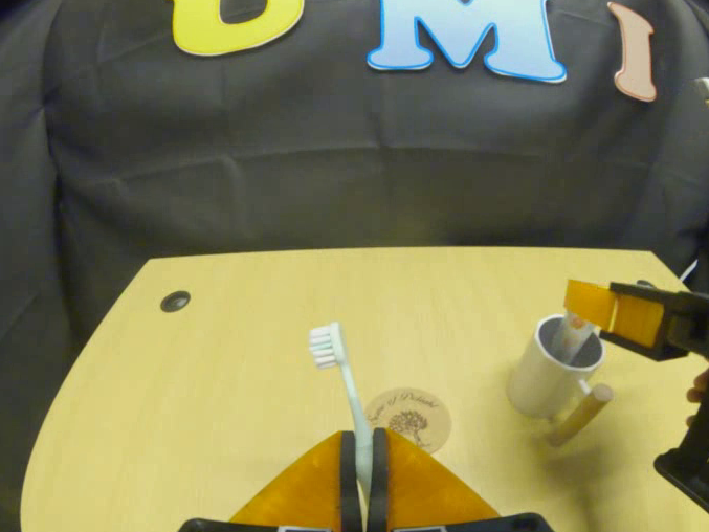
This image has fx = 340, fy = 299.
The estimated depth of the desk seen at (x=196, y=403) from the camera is 14.9 in.
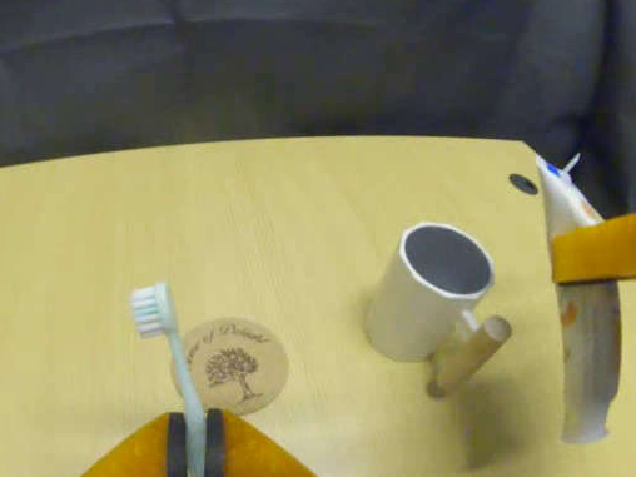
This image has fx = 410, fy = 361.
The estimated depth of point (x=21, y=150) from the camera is 23.7 in.
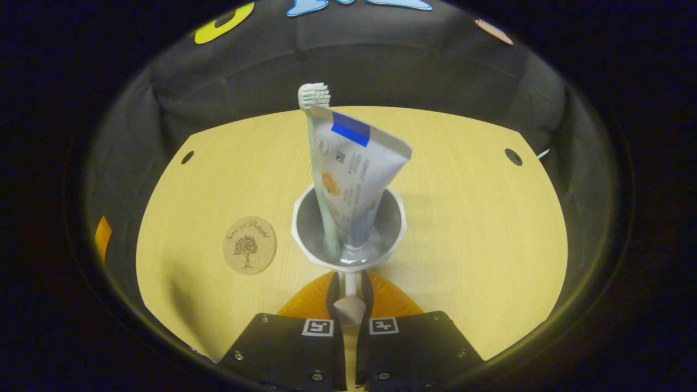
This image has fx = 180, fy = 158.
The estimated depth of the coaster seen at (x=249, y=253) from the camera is 7.7 in.
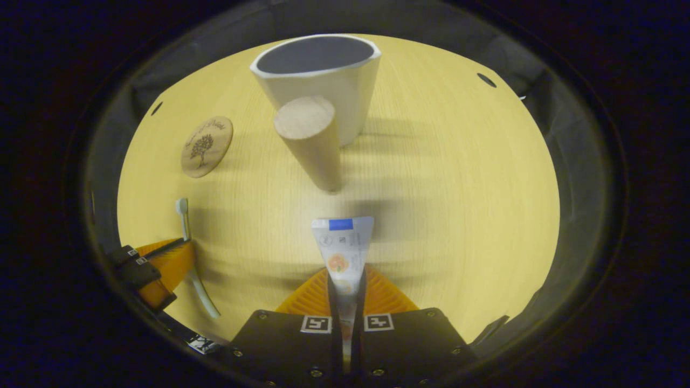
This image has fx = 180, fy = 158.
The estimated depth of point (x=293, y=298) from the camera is 3.6 in.
